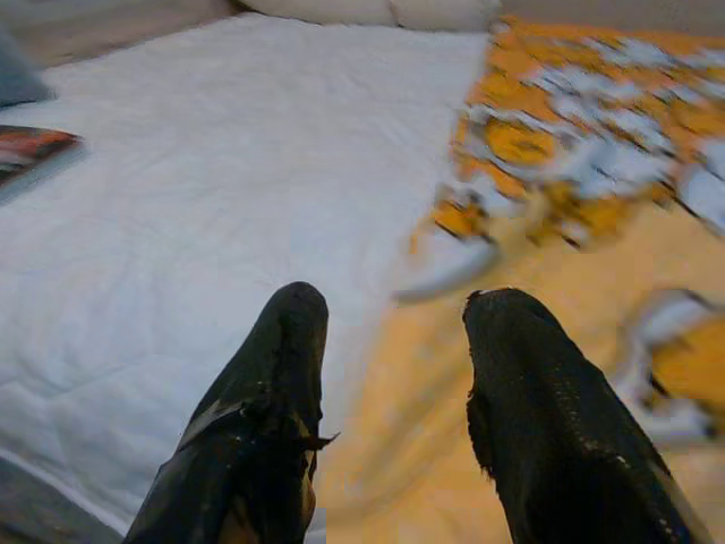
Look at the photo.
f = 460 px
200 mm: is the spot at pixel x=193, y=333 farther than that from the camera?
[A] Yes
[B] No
A
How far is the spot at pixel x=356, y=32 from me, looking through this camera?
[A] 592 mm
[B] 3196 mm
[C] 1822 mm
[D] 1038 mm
D
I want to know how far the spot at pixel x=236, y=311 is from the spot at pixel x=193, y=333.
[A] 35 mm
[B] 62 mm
A
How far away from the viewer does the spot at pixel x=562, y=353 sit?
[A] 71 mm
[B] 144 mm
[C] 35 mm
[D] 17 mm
A
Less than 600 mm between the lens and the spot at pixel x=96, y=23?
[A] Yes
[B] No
B
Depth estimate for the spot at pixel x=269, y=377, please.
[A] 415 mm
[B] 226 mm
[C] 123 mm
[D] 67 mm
D
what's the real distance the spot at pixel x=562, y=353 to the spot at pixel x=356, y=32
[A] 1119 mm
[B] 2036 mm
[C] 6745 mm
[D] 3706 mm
A
